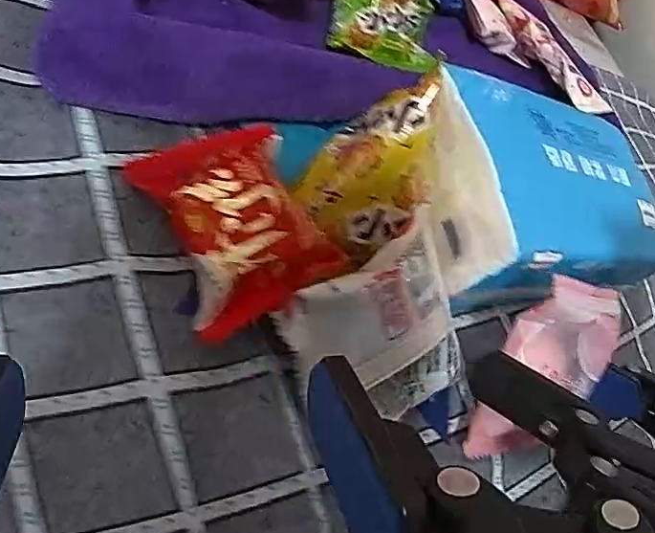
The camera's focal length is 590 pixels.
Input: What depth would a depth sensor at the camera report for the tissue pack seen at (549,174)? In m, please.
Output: 0.225 m
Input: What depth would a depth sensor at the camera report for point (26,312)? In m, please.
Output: 0.150 m
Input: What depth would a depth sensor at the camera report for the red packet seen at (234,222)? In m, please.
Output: 0.175 m
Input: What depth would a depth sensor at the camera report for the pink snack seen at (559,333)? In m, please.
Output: 0.205 m
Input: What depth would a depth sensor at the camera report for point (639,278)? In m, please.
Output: 0.293 m
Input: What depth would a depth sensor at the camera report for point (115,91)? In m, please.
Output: 0.186 m
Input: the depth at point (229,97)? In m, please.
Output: 0.202 m
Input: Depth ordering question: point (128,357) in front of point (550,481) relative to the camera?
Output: yes
